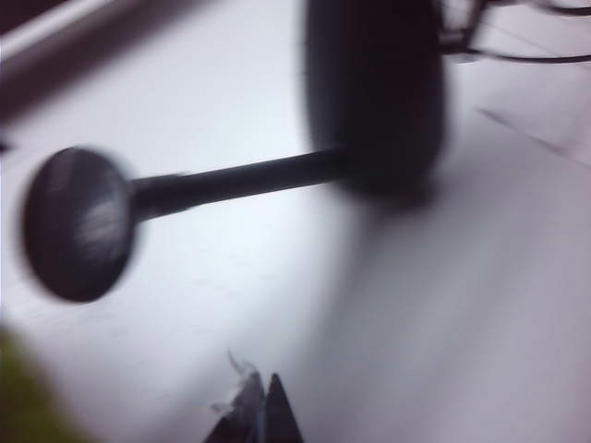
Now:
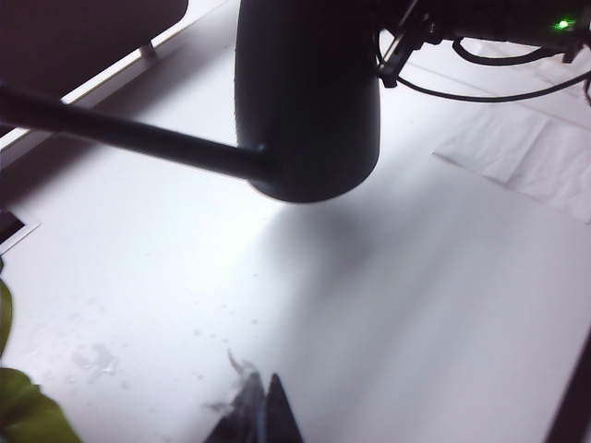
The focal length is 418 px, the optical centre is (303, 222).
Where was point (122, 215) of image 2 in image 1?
[124, 145]
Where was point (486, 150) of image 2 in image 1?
[537, 111]
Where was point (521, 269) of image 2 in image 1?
[569, 244]
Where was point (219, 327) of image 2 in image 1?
[224, 275]
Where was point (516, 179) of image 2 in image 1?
[570, 145]
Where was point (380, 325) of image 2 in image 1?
[406, 290]
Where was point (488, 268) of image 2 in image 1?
[532, 238]
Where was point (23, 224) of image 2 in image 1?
[14, 145]
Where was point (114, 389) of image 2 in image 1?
[102, 332]
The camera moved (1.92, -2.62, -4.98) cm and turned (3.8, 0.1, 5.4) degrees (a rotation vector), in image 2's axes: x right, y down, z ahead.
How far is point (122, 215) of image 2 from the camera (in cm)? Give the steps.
Match in image 1: (124, 145)
Lens distortion: small
With the camera's turn undone = (124, 145) rotated by (-3.8, -0.1, -5.4) degrees = (120, 190)
Disparity in y = 190 - 215 = -25 px
Pixels from centre = 190 - 222 = -32 px
Depth = (focal length * move down - pixels from centre * move ahead) / disparity = (418 * (-2.62) - (-32) * (-4.98)) / (-25) = (-1095.16 - 159.36) / (-25) = -1254.52 / (-25) = 50.2 cm
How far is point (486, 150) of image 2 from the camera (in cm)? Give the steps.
Match in image 1: (537, 111)
Lens distortion: small
With the camera's turn undone = (537, 111) rotated by (-3.8, -0.1, -5.4) degrees = (522, 119)
Disparity in x = 522 - 486 = 36 px
Pixels from centre = 522 - 303 = 219 px
Depth = (focal length * move right - pixels from centre * move ahead) / disparity = (418 * 1.92 - 219 * (-4.98)) / 36 = (802.56 - (-1090.62)) / 36 = 1893.18 / 36 = 52.6 cm
